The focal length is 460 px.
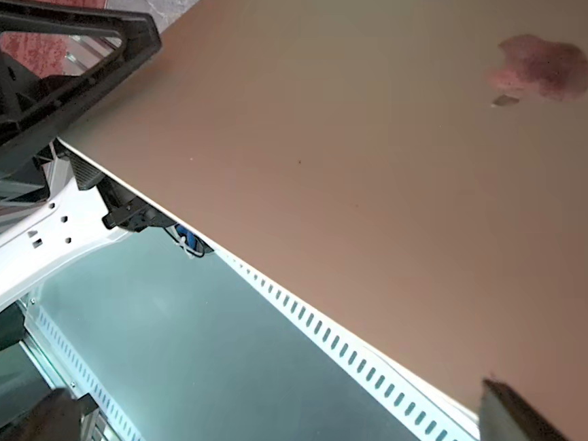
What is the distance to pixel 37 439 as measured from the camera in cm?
8.3

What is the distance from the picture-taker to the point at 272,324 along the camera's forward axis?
529 millimetres

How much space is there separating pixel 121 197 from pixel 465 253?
0.347m

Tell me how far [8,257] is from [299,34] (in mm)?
345

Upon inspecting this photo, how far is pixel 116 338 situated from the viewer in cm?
69.3

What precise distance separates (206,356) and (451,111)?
0.509m

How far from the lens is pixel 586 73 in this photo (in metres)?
0.158

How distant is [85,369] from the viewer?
0.754m

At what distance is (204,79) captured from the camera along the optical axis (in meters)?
0.186

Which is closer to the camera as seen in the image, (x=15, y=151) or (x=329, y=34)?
(x=15, y=151)

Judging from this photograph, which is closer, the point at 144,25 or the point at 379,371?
the point at 144,25

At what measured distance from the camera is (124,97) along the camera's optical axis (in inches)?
7.33

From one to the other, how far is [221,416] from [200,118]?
510 mm

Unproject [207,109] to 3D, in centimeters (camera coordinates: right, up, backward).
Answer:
(-3.4, 4.1, -17.5)

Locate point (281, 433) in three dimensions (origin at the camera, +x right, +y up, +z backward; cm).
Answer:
(-1.7, -22.2, -55.8)

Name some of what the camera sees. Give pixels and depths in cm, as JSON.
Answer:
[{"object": "laptop lid", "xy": [510, 178], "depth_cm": 13.8}]

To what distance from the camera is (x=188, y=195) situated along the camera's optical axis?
15.1cm

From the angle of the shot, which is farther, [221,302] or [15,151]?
[221,302]
